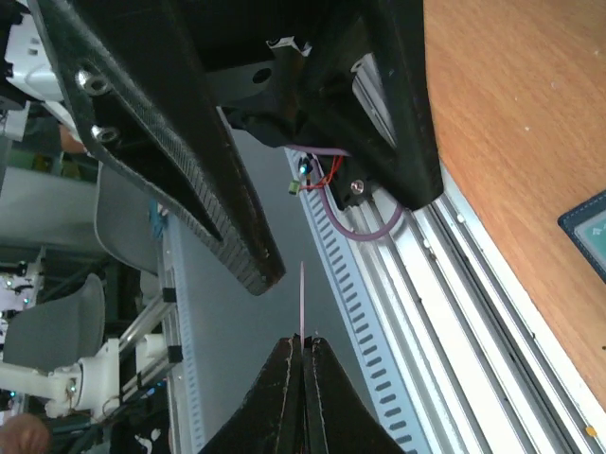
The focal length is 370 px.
Input: Relative to the camera, is the point at (545, 143) farther off than the point at (126, 278)? True or false?
Output: False.
Input: How far does the camera sit from the point at (232, 181)?
Output: 3 inches.
Input: how far away is the point at (14, 286) from the camera in this shot
Output: 110 inches.
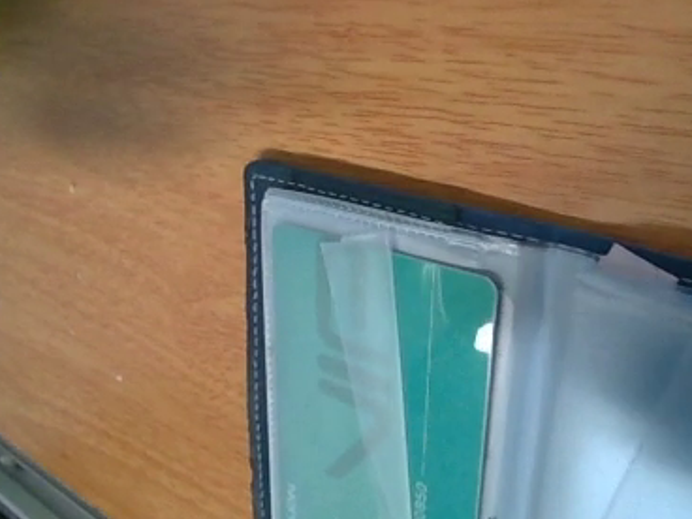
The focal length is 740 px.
Input: Relative to the camera, is the point at (424, 217) farther off than the point at (299, 76)? True or false?
Output: False.
Input: How far does the camera sit from the teal credit card at (399, 427)?
Output: 6 inches.
Input: how far away is the point at (461, 275) from the camera in this shot
Output: 5 inches.
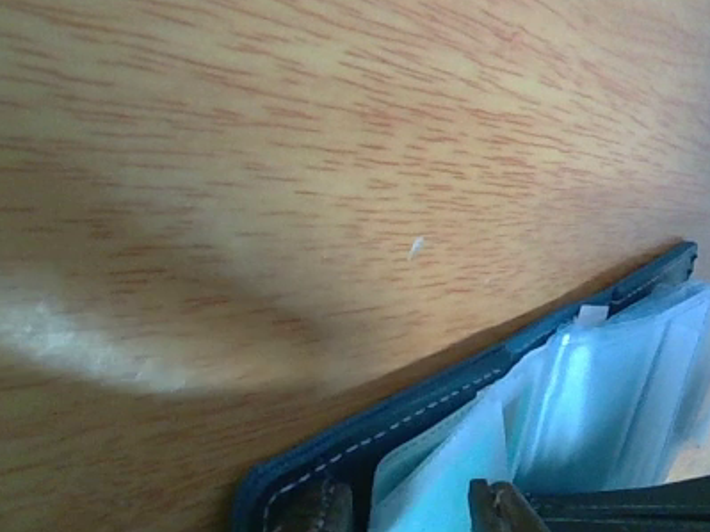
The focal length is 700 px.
Input: Relative to the camera, is the point at (689, 251) farther off than the navy cover at (431, 413)? True or false?
Output: True.
Input: How far does the camera sit from the point at (579, 346)?
Output: 6 inches.
Input: how far away is the point at (342, 468) from the camera in this shot
Output: 4 inches.
